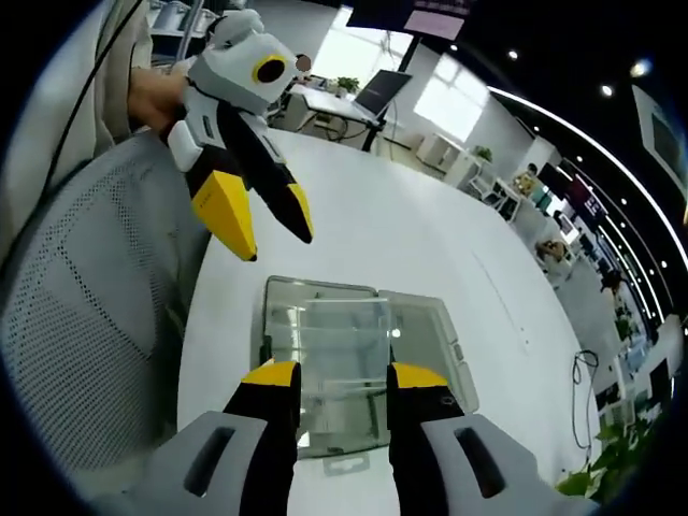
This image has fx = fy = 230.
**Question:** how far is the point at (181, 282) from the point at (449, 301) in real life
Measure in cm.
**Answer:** About 41 centimetres.

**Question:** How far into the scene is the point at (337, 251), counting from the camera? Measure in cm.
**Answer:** About 34 centimetres.

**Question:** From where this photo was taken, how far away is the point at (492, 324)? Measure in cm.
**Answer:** About 36 centimetres.

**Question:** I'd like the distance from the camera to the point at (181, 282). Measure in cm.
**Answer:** About 24 centimetres.

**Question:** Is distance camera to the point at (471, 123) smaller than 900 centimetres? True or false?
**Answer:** True.

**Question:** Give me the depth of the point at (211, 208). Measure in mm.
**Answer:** About 90 millimetres.

